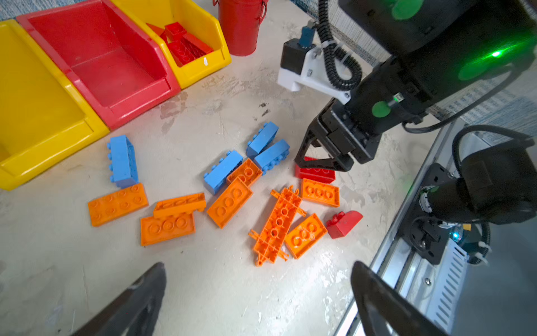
1. Teleop check — nudging the hand 9.9 inches forward, would it still be short of the sloped red brick?
No
2. How far do I shift left or right to line up with the sloped red brick? Roughly is fine.
5 inches right
